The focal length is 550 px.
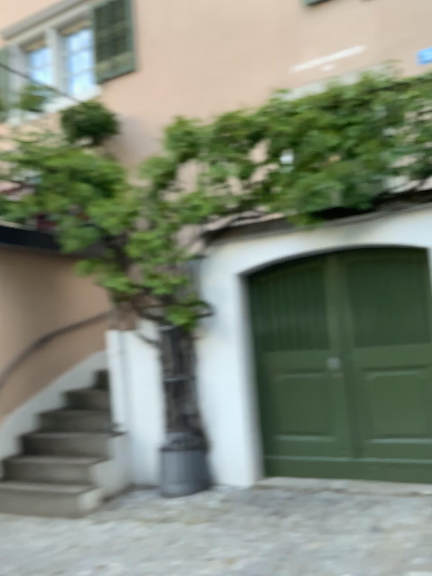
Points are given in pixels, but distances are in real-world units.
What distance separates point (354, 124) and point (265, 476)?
119 inches

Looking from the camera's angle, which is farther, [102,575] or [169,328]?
[169,328]

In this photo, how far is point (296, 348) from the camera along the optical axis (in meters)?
4.78

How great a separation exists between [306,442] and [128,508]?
1.58 meters

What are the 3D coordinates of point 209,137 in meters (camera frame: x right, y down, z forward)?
(-0.06, -1.32, 4.84)

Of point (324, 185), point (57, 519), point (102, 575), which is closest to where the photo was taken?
point (102, 575)

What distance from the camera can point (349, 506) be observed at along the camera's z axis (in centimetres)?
392

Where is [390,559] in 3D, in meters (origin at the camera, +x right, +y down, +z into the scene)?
(0.98, 1.53, 3.11)

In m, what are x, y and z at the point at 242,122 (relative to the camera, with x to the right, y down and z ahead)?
(0.23, -1.42, 4.72)

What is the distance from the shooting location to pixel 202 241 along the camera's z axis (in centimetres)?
498

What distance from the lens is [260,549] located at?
343cm

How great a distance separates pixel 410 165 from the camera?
403 cm

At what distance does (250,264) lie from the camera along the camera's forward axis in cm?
480

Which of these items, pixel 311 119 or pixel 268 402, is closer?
pixel 311 119

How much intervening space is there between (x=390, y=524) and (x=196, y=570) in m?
1.28

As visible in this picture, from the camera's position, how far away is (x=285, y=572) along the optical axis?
10.2 feet

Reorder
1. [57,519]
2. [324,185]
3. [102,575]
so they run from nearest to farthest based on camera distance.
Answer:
[102,575] → [324,185] → [57,519]

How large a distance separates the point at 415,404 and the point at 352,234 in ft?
4.64

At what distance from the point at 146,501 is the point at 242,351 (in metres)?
1.52

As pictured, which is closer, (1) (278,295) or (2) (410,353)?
(2) (410,353)

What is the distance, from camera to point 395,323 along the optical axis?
4.40 meters

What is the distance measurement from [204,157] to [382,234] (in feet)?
5.41

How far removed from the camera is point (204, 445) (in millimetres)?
4920
